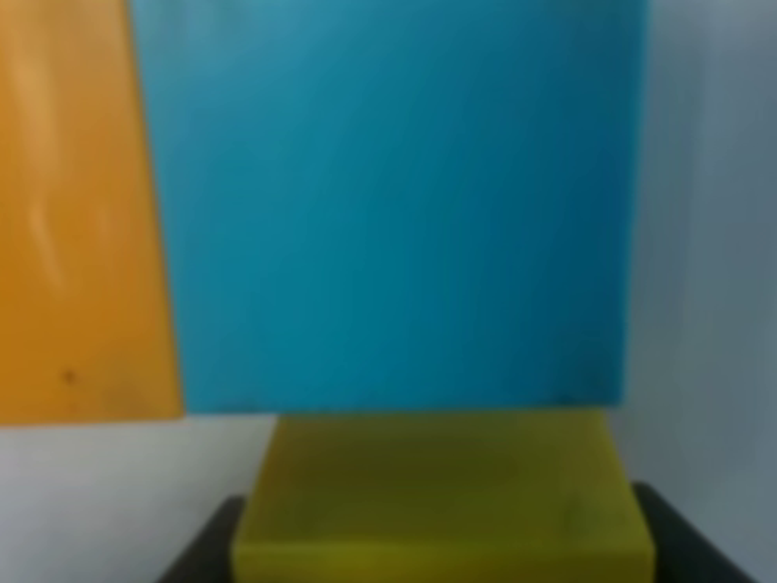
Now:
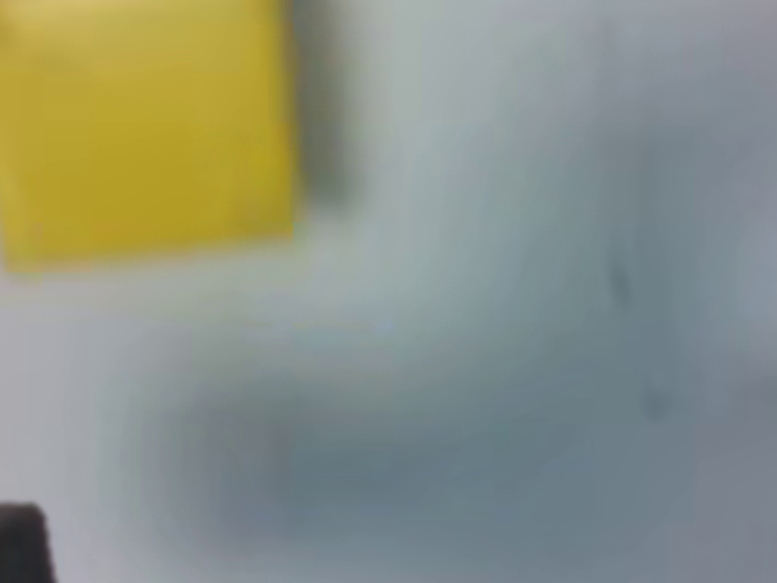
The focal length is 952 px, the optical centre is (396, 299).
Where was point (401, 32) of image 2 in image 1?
[685, 351]
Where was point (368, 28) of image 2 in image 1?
[646, 344]
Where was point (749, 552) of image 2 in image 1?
out of view
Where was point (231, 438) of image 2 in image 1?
out of view
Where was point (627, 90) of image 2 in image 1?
out of view
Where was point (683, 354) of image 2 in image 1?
out of view
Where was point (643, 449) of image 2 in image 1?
out of view
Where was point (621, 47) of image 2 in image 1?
out of view
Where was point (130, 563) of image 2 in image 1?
out of view
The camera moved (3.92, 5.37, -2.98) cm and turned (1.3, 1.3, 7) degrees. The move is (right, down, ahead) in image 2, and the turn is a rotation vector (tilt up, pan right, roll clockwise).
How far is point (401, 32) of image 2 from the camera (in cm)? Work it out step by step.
Same point in image 1: (685, 351)
Lens distortion: small
Corrected for the turn = (685, 351) rotated by (-1.3, -1.3, -7) degrees = (667, 338)
Parallax in y = 338 - 32 = 306 px
Pixels from centre = 338 - 299 = 39 px
Depth = (focal length * move down - pixels from centre * move ahead) / parallax = (952 * 5.37 - 39 * (-2.98)) / 306 = (5112.24 - (-116.22)) / 306 = 5228.46 / 306 = 17.1 cm
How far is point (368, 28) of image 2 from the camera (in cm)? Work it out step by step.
Same point in image 1: (646, 344)
Lens distortion: small
Corrected for the turn = (646, 344) rotated by (-1.3, -1.3, -7) degrees = (628, 336)
Parallax in y = 336 - 28 = 308 px
Pixels from centre = 336 - 299 = 37 px
Depth = (focal length * move down - pixels from centre * move ahead) / parallax = (952 * 5.37 - 37 * (-2.98)) / 308 = (5112.24 - (-110.26)) / 308 = 5222.5 / 308 = 17.0 cm
